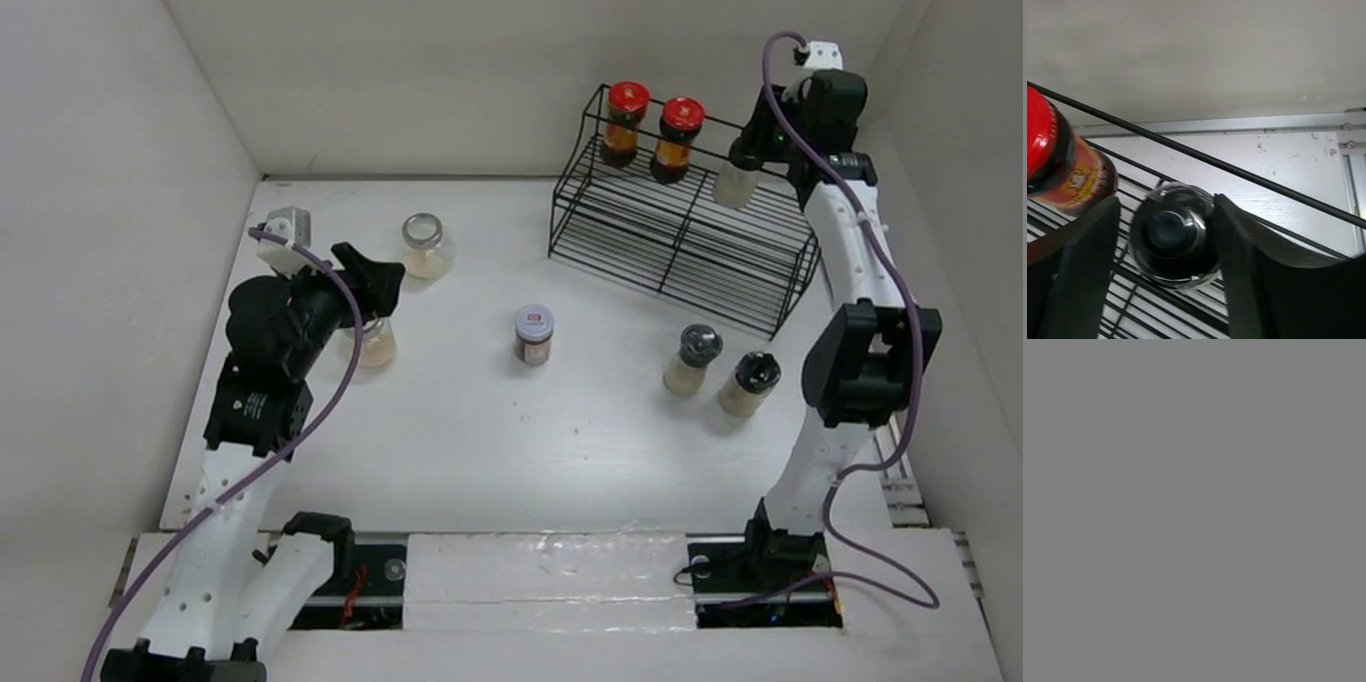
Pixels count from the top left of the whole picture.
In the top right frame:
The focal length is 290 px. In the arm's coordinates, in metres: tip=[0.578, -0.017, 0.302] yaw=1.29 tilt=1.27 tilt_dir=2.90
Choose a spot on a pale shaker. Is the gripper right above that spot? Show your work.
Pale shaker: at (1174, 239)
Where the gripper would land: (1167, 203)
Gap right in the image ≈ 0.003 m
Gap up in the image ≈ -0.019 m
Image right, in the arm's axes = (cos(yaw), sin(yaw)) = (cos(1.29), sin(1.29)) = (0.277, 0.961)
Image up, in the arm's axes = (-sin(yaw), cos(yaw)) = (-0.961, 0.277)
Move = gap right × image right + gap up × image up = 0.003 × (0.277, 0.961) + (-0.019) × (-0.961, 0.277) = (0.019, -0.002) m
Goal = tip + move = (0.578, -0.017) + (0.019, -0.002) = (0.597, -0.019) m
Length of the move = √(0.019² + (-0.002)²) = 0.019 m
Lined up (within 0.02 m)? 0.019 < 0.02, so yes
